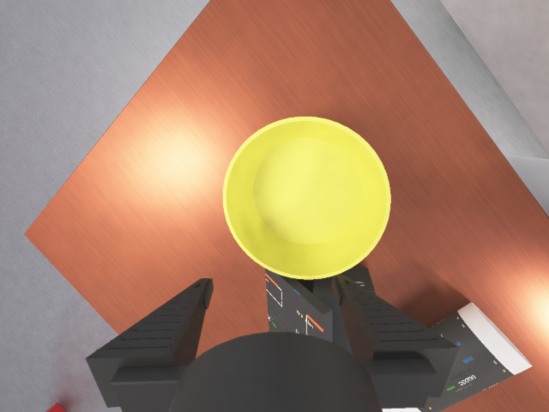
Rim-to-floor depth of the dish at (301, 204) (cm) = 4.4
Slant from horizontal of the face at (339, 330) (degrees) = 0
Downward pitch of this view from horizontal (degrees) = 71
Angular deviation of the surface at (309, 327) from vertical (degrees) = 39
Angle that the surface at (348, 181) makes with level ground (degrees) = 0
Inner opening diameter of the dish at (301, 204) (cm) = 13.8
